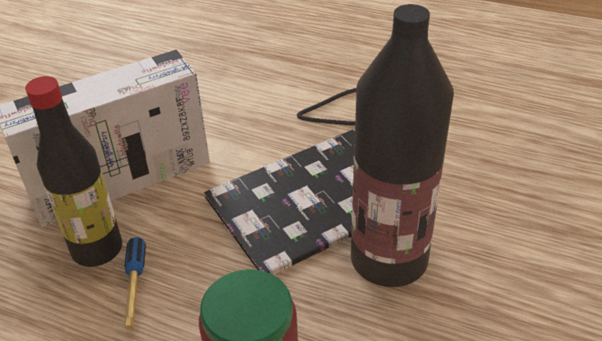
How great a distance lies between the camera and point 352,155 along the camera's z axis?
905 mm

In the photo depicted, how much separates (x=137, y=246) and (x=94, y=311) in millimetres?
84

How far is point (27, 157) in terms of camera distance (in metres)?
0.770

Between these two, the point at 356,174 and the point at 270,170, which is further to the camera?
the point at 270,170

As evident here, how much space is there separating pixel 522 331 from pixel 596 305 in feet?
0.295

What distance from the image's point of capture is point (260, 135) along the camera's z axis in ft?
3.131

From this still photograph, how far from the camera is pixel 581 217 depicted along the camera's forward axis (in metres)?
0.827

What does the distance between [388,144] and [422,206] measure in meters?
0.091

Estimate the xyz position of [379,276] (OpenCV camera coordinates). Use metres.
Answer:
(0.085, 0.114, 0.751)

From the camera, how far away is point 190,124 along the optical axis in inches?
33.85

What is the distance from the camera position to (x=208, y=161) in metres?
0.912

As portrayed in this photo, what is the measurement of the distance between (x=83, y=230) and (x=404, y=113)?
37.5 cm

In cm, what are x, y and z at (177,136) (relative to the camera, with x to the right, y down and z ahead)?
(-15.3, -4.2, 86.0)

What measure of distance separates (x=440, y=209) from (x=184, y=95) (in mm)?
336

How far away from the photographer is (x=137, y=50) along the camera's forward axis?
1117mm

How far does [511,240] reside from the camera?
2.636 ft

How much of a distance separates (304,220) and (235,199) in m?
0.092

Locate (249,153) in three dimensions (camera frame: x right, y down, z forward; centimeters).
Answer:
(-6.8, -2.3, 92.7)

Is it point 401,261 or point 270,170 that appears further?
point 270,170

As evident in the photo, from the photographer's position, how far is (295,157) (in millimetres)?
905
